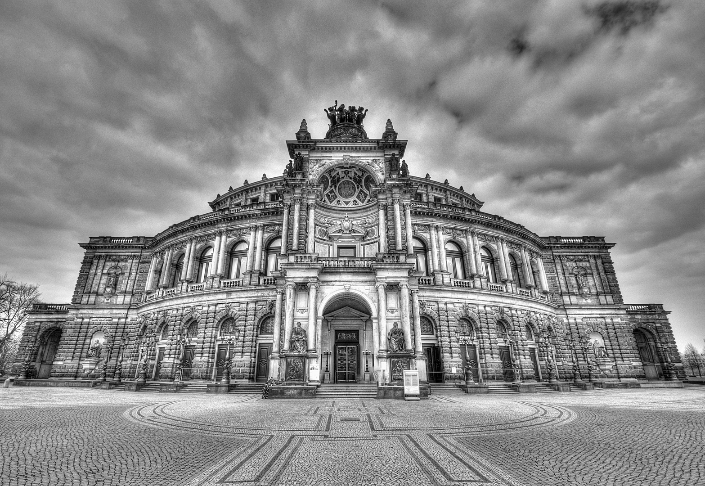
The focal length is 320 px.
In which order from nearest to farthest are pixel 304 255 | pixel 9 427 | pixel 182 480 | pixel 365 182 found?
pixel 182 480 → pixel 9 427 → pixel 304 255 → pixel 365 182

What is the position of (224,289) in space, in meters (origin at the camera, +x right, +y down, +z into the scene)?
(-11.33, 4.11, 28.59)

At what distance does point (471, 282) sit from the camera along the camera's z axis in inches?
1142

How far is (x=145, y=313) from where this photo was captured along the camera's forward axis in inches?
1289

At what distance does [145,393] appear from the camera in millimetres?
23344

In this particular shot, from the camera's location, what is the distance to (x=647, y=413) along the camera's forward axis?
12.3 meters

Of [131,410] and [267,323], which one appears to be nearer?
[131,410]

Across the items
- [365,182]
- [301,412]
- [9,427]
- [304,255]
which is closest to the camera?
[9,427]

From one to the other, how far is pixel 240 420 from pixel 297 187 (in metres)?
17.7

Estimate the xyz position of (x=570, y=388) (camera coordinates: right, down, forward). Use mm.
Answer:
(17520, 11674, 26047)

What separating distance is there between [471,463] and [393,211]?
1982 cm

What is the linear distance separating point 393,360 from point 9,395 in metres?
23.2

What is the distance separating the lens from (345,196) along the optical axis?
27766mm

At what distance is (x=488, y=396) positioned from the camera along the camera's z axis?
21109 millimetres

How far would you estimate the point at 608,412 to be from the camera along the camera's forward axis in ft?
41.1

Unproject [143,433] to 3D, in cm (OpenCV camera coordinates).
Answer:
(-560, 510, 868)

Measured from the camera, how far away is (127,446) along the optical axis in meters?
7.20

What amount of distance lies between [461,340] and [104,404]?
78.5 ft

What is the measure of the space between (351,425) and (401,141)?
22.2 metres

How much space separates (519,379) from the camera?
2644 cm

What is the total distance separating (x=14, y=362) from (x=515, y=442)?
5303 centimetres

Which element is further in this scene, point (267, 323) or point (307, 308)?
point (267, 323)
